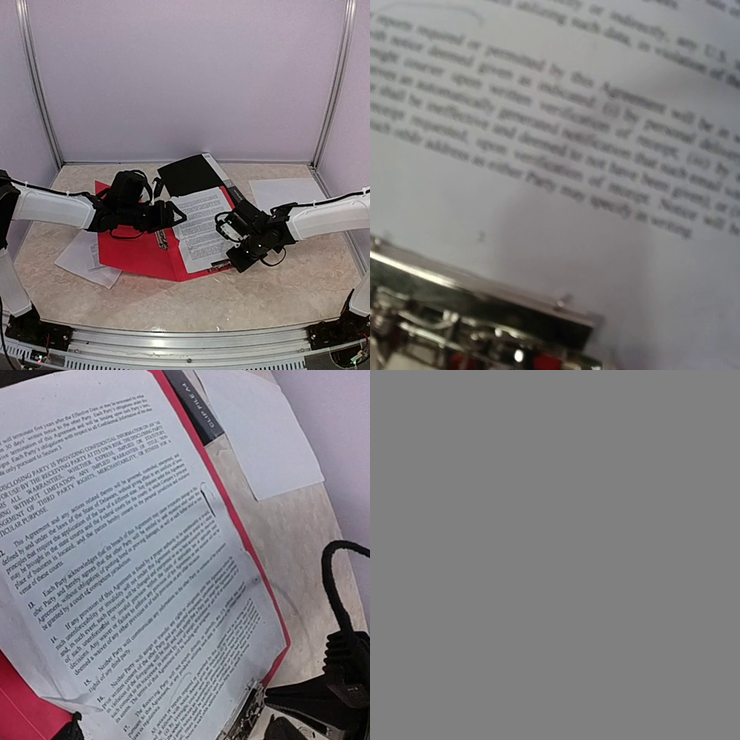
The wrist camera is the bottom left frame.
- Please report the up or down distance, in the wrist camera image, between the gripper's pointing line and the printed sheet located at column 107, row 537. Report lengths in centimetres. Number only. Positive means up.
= 2.2
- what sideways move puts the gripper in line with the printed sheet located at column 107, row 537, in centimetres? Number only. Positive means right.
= -4.0
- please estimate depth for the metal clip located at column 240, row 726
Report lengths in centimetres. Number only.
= 24.4
